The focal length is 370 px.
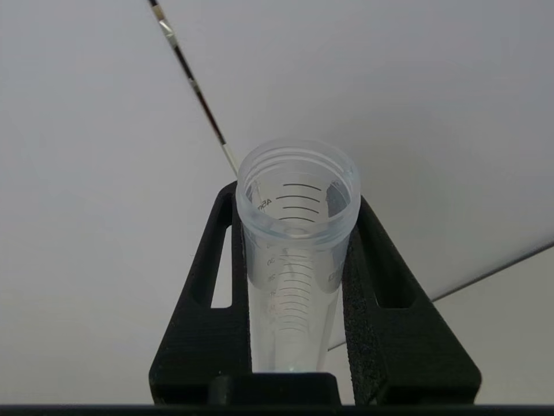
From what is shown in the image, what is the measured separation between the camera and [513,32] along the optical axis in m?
0.31

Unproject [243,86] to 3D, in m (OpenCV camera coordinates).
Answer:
(-0.024, -0.084, 0.256)

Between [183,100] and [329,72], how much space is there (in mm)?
107

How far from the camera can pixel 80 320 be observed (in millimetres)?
331

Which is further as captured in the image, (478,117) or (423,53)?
(478,117)

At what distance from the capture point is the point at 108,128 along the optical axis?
0.25 meters

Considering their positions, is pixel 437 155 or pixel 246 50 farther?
pixel 437 155

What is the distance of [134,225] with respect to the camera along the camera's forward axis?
289 mm

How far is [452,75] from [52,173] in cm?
32.1

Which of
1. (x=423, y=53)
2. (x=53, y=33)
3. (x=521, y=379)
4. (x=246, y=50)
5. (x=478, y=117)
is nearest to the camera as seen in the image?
(x=53, y=33)

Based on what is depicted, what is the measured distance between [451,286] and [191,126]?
0.40m

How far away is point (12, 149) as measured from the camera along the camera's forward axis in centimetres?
23.5

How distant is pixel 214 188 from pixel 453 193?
24.5cm

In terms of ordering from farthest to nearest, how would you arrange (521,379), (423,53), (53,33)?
(521,379)
(423,53)
(53,33)

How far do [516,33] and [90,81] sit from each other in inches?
13.06

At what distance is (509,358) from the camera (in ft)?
1.38

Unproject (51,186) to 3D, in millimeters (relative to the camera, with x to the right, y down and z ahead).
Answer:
(-162, -15, 257)

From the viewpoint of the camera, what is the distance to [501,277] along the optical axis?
0.50m

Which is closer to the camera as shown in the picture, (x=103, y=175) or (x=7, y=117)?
(x=7, y=117)

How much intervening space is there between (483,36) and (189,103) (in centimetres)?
24.0

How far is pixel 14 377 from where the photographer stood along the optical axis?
34.9 cm

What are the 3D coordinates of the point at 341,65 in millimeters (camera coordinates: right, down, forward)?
(46, -103, 270)

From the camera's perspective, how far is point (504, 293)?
479mm
